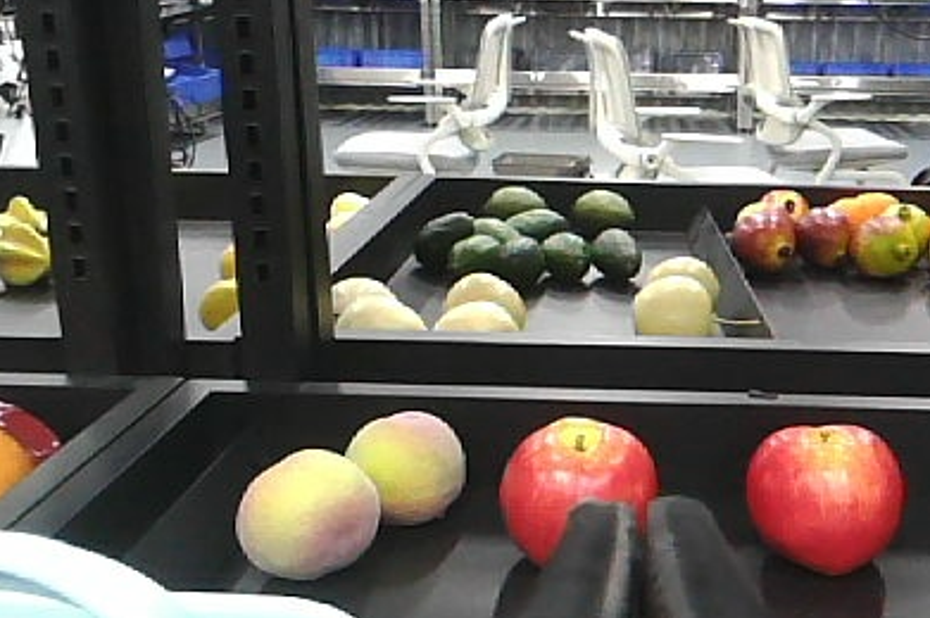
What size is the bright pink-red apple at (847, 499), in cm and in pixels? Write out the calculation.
Real size ≈ 9.5 cm
Opposite edges: (748, 499), (905, 499)
Size in pixels = 905 − 748 = 157 px
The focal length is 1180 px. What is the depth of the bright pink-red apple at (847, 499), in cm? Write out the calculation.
Depth = focal length × real size ÷ size in pixels = 1180 × 9.5 ÷ 157 = 71.4 cm
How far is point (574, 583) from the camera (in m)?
0.10
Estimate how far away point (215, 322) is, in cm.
113.0
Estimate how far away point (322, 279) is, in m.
0.90
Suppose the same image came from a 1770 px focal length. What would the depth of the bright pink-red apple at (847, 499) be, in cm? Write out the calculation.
Depth = focal length × real size ÷ size in pixels = 1770 × 9.5 ÷ 157 = 107.1 cm
